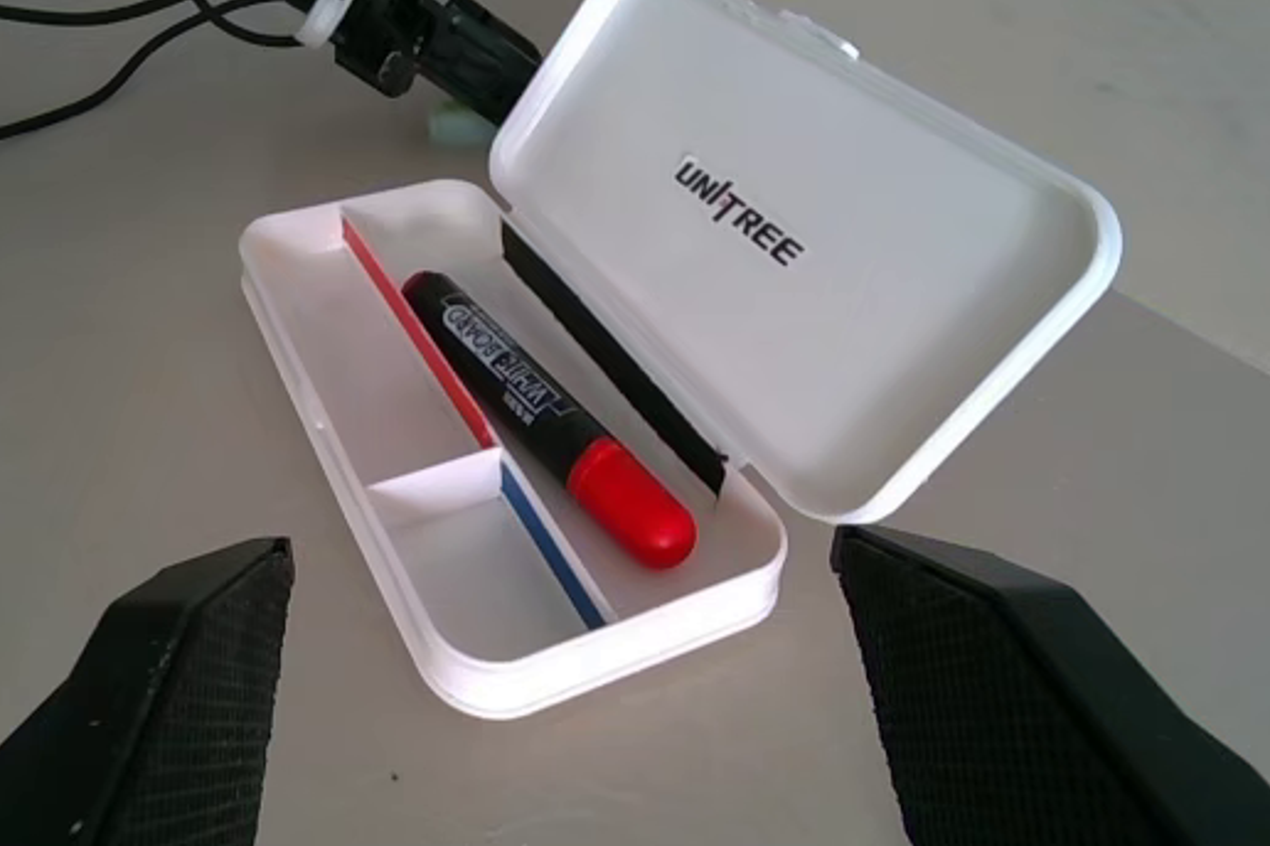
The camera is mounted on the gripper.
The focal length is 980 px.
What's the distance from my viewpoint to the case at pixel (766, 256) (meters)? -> Approximately 0.246 meters.
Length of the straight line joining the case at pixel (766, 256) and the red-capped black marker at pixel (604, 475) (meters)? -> approx 0.071 meters
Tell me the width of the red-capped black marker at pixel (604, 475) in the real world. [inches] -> Around 0.6 inches across.
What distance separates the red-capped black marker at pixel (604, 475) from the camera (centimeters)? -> About 23.4 centimeters.
